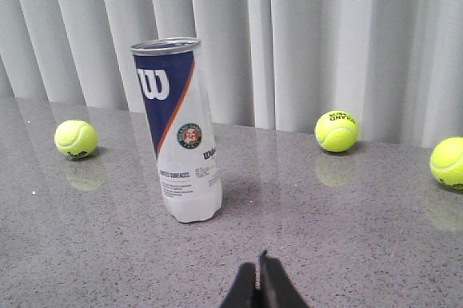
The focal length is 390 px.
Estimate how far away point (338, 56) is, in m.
0.66
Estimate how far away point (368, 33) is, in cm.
61.7
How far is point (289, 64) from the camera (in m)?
0.69
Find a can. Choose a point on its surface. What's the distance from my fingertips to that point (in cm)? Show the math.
Where the fingertips would meet: at (263, 290), depth ≈ 11.7 cm
Can: at (168, 63), depth ≈ 38.1 cm
Ahead = object depth - fingertip depth = 38.1 - 11.7 = 26.4 cm
Right of the fingertips ≈ -8.5 cm
Down from the fingertips ≈ -14.7 cm
Total distance = sqrt(ahead^2 + right^2 + down^2) = sqrt(26.4^2 + (-8.5)^2 + (-14.7)^2) = 31.4 cm
